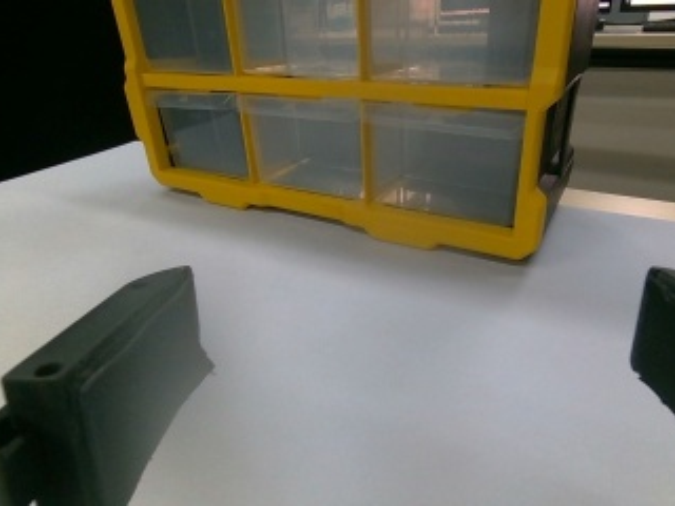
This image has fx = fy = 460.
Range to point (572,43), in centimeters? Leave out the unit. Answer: 25.4
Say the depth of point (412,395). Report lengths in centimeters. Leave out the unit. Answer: 21.9
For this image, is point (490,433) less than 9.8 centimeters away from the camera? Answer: No.
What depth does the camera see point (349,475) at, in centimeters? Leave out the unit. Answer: 18.5
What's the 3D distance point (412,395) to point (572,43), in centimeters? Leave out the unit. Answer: 21.8
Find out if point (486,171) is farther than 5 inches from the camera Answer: Yes.
